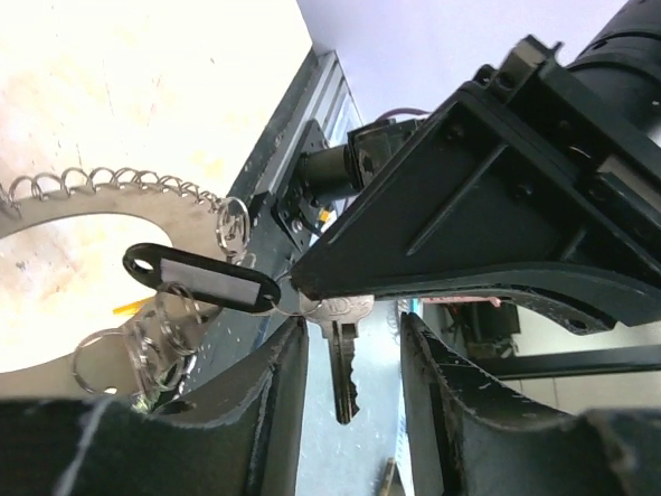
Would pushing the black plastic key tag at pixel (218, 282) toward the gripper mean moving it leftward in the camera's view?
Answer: no
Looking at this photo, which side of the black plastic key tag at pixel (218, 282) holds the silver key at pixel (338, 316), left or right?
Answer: right
